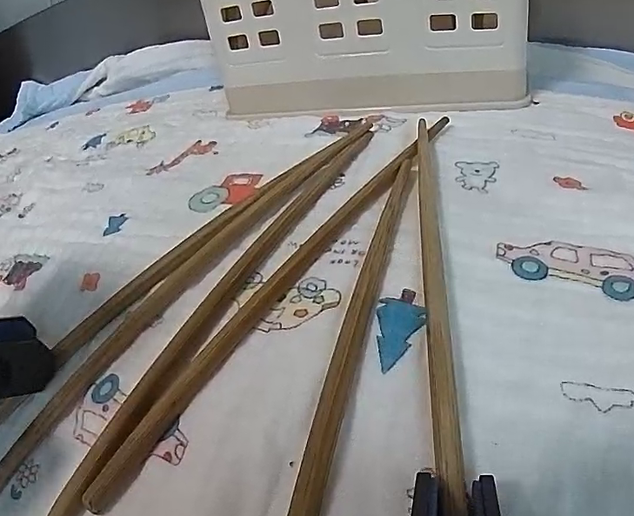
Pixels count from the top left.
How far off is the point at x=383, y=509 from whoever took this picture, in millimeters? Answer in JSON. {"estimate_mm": 120}
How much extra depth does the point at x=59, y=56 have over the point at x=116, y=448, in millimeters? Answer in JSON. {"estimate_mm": 384}
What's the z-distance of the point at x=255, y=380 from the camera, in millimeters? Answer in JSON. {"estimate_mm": 162}
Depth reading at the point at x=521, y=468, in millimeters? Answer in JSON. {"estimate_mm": 119}
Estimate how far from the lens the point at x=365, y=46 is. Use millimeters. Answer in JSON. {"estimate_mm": 285}
